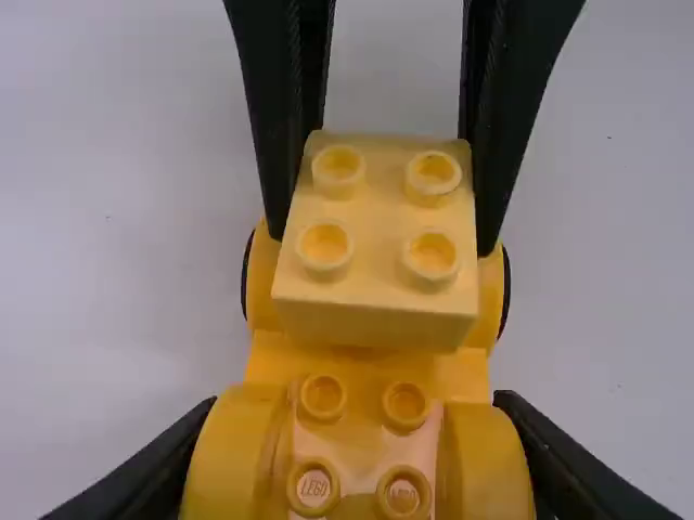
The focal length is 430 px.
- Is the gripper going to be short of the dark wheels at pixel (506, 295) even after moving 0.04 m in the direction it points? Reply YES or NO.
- NO
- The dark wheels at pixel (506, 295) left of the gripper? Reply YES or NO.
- NO
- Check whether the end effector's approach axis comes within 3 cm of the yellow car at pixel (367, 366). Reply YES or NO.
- YES
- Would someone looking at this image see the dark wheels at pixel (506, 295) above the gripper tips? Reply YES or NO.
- YES
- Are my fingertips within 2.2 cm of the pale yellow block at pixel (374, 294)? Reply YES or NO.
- NO
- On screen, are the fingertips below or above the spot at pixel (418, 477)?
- above
